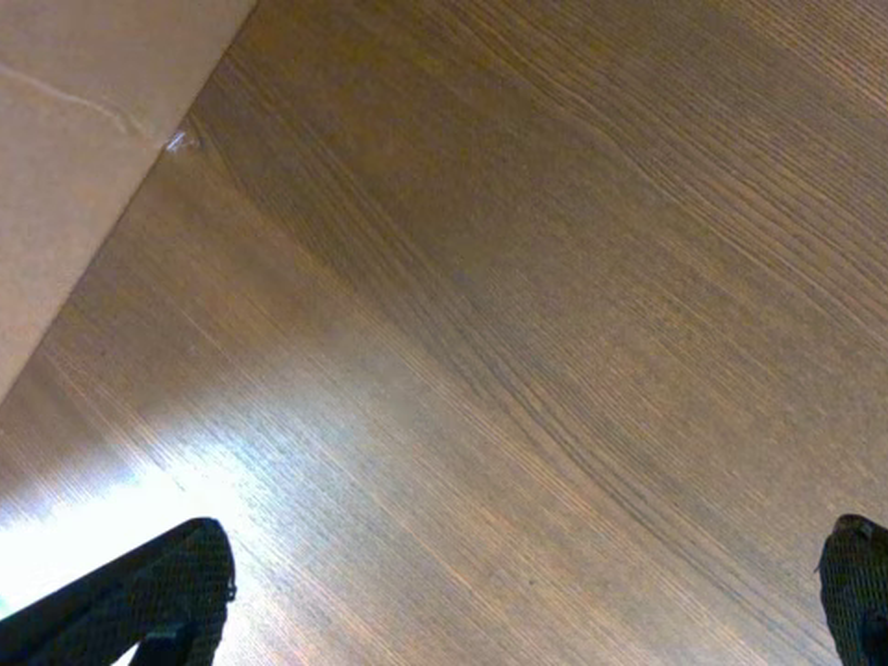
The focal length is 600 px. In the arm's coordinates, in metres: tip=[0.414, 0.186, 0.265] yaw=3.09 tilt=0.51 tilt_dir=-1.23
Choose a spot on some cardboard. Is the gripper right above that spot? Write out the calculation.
Cardboard: pixel (73, 74)
Going straight down, the gripper lands at: (629, 395)
Offset right in the image ≈ -0.331 m
Offset up in the image ≈ 0.192 m
Image right, in the arm's axes = (cos(yaw), sin(yaw)) = (cos(3.09), sin(3.09)) = (-0.999, 0.052)
Image up, in the arm's axes = (-sin(yaw), cos(yaw)) = (-0.052, -0.999)
Move = offset right × image right + offset up × image up = -0.331 × (-0.999, 0.052) + 0.192 × (-0.052, -0.999) = (0.321, -0.209) m
Goal = tip + move = (0.414, 0.186) + (0.321, -0.209) = (0.735, -0.023) m
Distance to move = √(0.321² + (-0.209)²) = 0.383 m
Lined up (within 0.02 m)? 0.383 ≥ 0.02, so no
